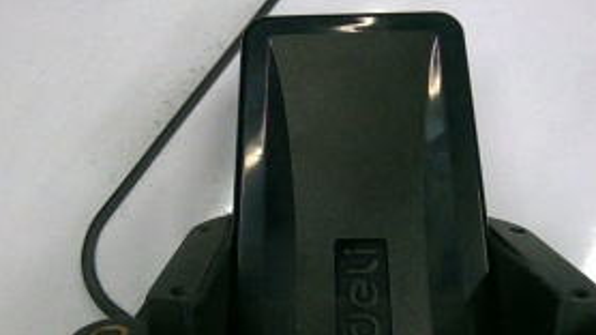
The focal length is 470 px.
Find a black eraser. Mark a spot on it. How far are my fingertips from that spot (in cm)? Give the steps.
Where the fingertips would meet: at (355, 252), depth ≈ 11.4 cm
Black eraser: at (359, 243), depth ≈ 7.9 cm
Forward = object depth - fingertip depth = 7.9 - 11.4 = -3.5 cm
Right of the fingertips ≈ -0.2 cm
Down from the fingertips ≈ -0.4 cm
Straight-line distance = √(forward² + right² + down²) = √((-3.5)² + (-0.2)² + (-0.4)²) = 3.5 cm
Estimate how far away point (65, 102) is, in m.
0.14
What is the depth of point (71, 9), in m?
0.15
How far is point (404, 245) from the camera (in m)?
0.08
